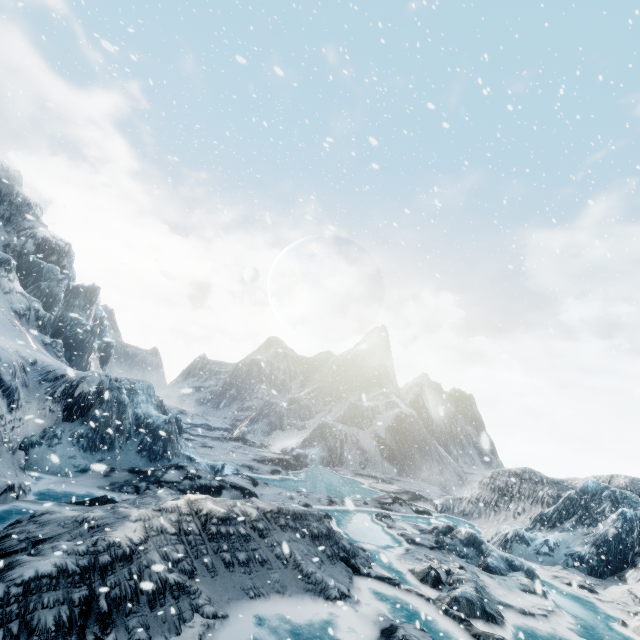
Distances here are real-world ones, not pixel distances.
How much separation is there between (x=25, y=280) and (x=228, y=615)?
3631 centimetres

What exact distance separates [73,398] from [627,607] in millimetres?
29347

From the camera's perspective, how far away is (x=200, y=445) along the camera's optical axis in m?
33.9

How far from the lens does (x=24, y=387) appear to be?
695 inches

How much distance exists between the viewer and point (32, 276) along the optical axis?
1222 inches

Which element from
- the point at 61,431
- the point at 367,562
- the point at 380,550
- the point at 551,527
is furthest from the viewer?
the point at 551,527

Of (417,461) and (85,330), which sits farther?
(417,461)

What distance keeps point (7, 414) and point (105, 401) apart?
4.52 m

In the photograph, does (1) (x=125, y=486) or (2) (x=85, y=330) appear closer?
(1) (x=125, y=486)

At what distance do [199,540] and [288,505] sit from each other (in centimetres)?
468

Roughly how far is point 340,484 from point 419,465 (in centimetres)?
2106

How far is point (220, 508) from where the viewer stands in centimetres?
1089

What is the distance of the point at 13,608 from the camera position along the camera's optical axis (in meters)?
5.37

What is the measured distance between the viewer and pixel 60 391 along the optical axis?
60.5ft

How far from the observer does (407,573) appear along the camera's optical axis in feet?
42.2

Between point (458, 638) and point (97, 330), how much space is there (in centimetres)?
3680

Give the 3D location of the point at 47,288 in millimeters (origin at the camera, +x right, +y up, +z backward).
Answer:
(-26571, 3072, -31203)

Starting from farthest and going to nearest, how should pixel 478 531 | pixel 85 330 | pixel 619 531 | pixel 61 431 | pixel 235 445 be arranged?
pixel 235 445 > pixel 85 330 > pixel 478 531 > pixel 619 531 > pixel 61 431

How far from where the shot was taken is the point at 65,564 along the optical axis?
21.0ft

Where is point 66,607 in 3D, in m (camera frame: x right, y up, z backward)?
(-4.63, -5.25, -5.85)

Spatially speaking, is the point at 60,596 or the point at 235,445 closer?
the point at 60,596

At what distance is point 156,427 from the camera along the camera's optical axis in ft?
69.2

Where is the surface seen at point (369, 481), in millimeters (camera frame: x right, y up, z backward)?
(5752, -18768, -37188)
